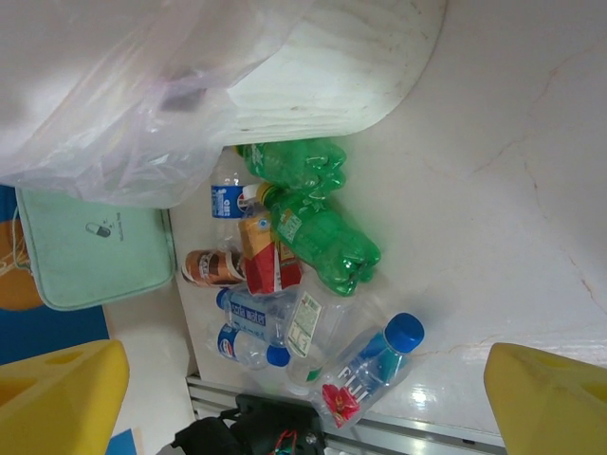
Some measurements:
The camera is separated from the table at x=512, y=190 by 274 millimetres.
The bottles at x=322, y=237 sit 356 millimetres from the camera.
From the lens, point x=241, y=107 is about 212 millimetres away.
The depth at point x=161, y=241 is 710 millimetres.
Seen from the camera, point x=286, y=40 lies at a depth of 188 millimetres.
